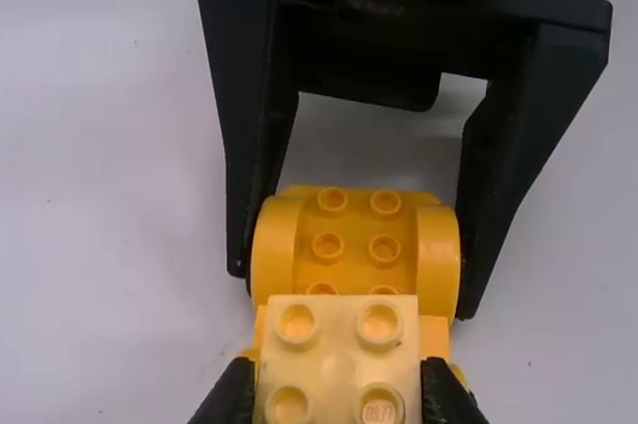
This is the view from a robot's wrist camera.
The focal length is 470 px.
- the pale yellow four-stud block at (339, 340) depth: 9.5 cm
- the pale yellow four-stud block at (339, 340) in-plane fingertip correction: 0.1 cm left; 0.9 cm up
